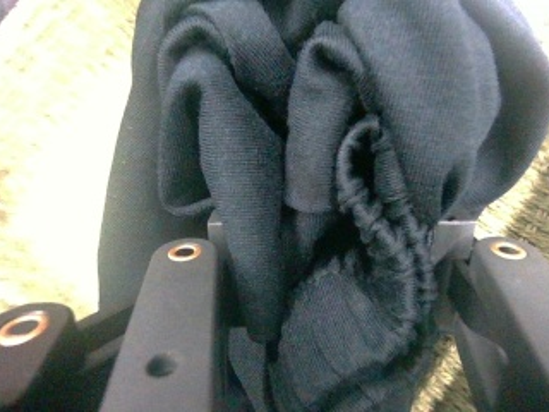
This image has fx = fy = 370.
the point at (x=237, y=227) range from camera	8.1 cm.
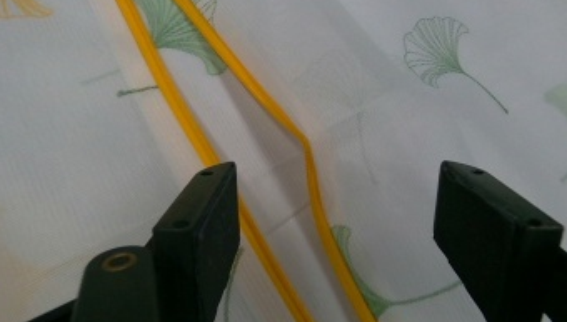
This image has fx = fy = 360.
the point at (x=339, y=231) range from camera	14.1 cm.
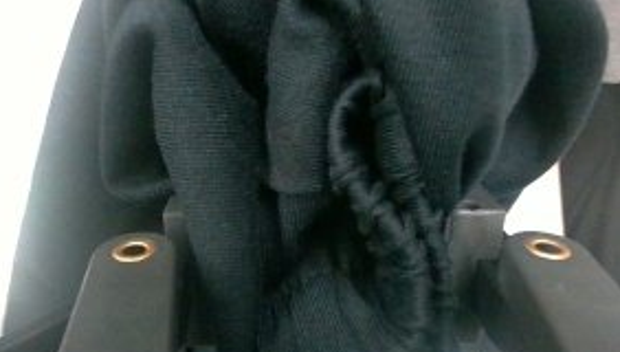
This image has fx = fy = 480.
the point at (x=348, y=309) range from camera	8.2 cm.
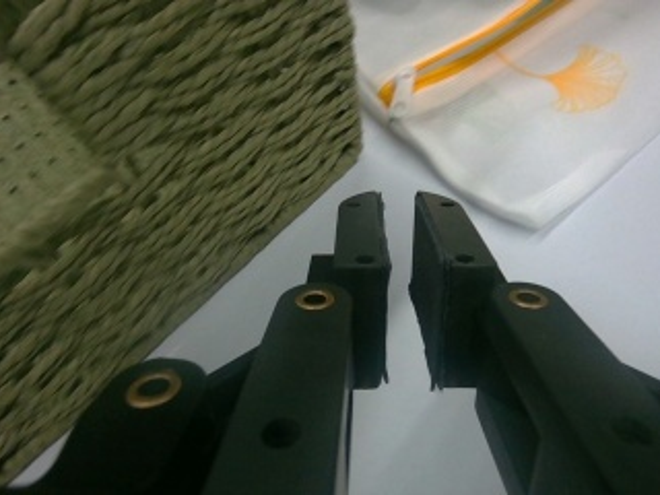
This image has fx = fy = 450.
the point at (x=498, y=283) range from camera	7.9 cm.
